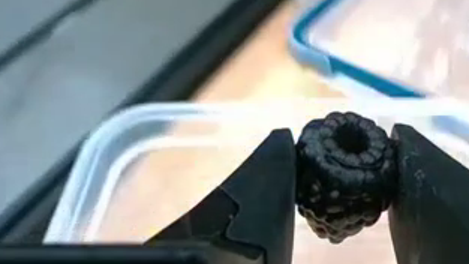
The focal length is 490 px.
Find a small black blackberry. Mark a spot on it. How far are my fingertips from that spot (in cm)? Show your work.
Where the fingertips would meet: pixel (343, 151), depth ≈ 11.0 cm
Small black blackberry: pixel (342, 173), depth ≈ 9.0 cm
Forward = object depth - fingertip depth = 9.0 - 11.0 = -2.0 cm
Right of the fingertips ≈ -0.2 cm
Down from the fingertips ≈ 0.1 cm
Total distance = √(forward² + right² + down²) = √((-2.0)² + (-0.2)² + 0.1²) = 2.0 cm
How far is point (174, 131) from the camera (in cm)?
20.5
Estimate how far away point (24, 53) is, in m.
1.645
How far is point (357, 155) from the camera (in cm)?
9.5
